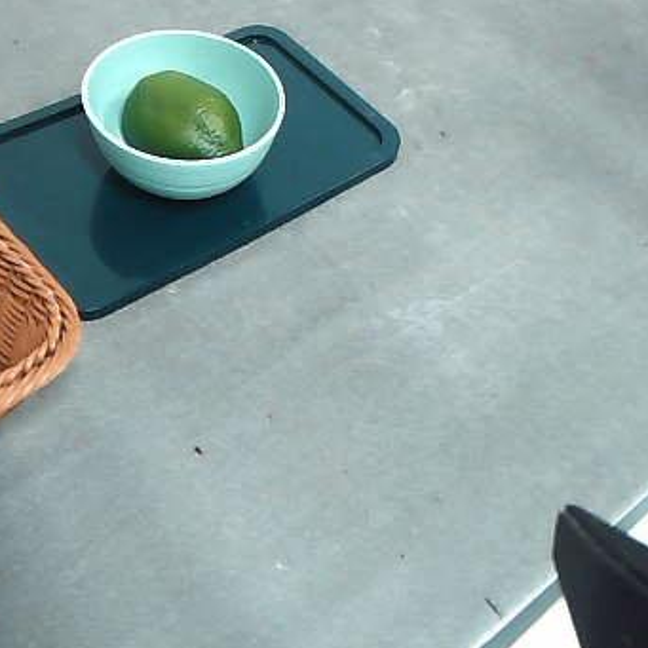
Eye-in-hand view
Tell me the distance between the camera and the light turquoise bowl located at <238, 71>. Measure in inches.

approximately 21.4 inches

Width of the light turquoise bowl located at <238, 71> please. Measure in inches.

approximately 4.6 inches

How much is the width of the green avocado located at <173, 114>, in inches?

approximately 2.7 inches

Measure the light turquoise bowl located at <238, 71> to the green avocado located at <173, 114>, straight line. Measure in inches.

approximately 2.5 inches

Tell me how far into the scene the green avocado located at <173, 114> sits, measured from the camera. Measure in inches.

approximately 19.9 inches

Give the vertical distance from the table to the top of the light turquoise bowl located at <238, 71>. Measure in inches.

approximately 2.2 inches

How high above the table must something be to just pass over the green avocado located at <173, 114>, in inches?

approximately 2.3 inches

